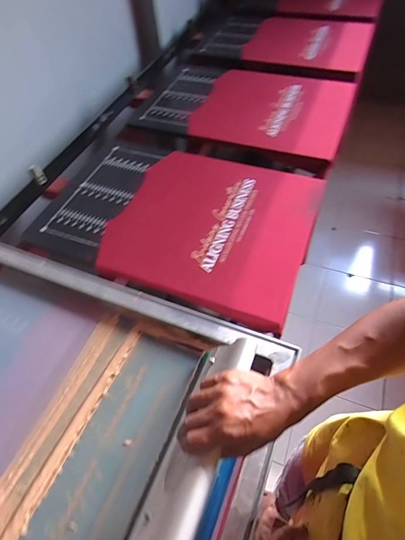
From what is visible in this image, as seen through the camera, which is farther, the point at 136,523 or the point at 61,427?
the point at 61,427

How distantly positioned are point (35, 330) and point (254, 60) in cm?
107.5

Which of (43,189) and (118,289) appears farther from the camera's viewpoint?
(43,189)

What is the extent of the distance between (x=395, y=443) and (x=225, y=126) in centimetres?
91.1

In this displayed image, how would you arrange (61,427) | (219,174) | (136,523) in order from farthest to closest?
1. (219,174)
2. (61,427)
3. (136,523)

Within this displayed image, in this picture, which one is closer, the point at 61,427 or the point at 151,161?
the point at 61,427

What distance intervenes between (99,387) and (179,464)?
8.25 inches

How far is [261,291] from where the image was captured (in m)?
0.66

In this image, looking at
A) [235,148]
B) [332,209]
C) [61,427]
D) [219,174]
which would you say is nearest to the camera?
[61,427]

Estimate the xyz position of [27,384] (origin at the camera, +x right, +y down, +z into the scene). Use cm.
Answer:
(-29.4, 19.3, 57.3)

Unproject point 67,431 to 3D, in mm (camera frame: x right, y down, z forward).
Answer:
(-203, 242, 514)

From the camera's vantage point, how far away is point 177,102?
1.05m

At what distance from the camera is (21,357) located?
59.1cm

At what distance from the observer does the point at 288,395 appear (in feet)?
1.29

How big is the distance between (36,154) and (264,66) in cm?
79.9

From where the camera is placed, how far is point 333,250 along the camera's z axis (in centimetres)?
178.4

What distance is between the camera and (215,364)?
49.8 cm

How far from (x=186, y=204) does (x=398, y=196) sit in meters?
1.40

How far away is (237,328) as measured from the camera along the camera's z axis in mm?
572

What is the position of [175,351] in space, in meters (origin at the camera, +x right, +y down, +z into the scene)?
(-0.046, 0.137, 0.579)

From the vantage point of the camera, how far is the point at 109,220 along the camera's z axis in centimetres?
76.3

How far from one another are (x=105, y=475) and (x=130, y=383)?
0.13 metres

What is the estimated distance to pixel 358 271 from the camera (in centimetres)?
180.2
